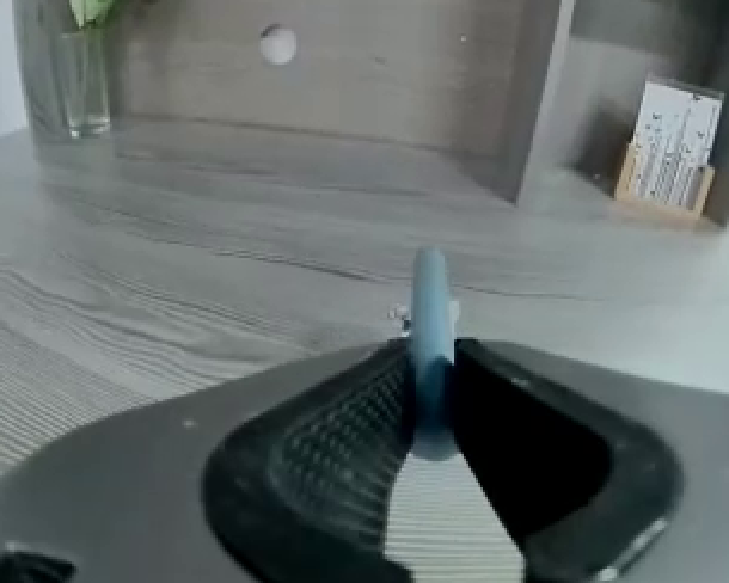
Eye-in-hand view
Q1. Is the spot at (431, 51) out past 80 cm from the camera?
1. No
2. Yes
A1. 1

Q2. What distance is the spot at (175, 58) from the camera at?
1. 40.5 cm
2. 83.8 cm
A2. 1

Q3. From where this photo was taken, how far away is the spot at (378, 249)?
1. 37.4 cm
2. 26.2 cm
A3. 2

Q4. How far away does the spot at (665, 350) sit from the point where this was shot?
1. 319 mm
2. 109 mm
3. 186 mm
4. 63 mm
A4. 3

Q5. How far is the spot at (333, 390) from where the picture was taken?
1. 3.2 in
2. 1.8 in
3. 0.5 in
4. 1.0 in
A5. 1

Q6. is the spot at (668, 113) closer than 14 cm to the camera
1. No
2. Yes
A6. 1

